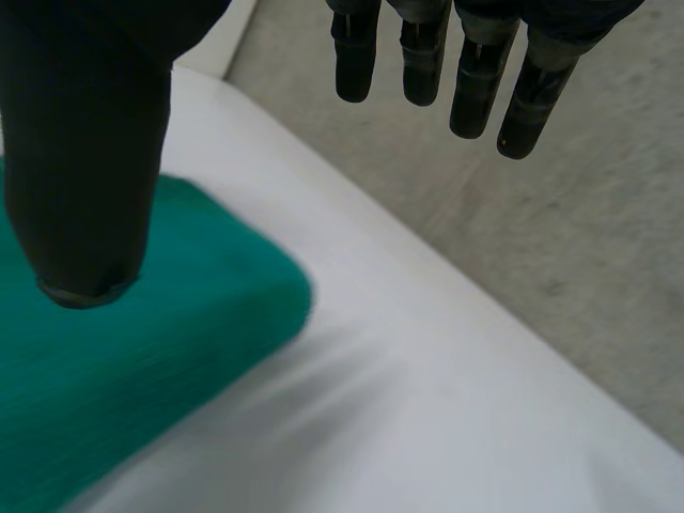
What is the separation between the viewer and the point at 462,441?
31.4 cm

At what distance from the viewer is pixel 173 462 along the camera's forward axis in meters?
0.187

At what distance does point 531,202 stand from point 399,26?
1.223ft

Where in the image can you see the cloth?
(129, 354)

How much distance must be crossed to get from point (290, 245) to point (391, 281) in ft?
0.444

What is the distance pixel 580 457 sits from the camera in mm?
393

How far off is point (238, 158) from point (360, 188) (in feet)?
0.928

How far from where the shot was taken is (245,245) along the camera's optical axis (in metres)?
0.285

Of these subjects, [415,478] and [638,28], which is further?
[638,28]

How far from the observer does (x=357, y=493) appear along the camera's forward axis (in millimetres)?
227

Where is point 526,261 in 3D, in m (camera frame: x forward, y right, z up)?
(0.640, 0.287, -0.013)

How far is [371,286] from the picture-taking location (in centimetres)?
44.6

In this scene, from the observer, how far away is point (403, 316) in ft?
1.411

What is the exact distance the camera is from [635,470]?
437mm

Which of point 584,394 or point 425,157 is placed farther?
point 425,157

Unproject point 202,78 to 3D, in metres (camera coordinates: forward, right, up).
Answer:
(0.835, -0.270, 0.348)

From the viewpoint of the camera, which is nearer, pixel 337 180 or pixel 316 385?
pixel 316 385

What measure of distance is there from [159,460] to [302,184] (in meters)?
0.462
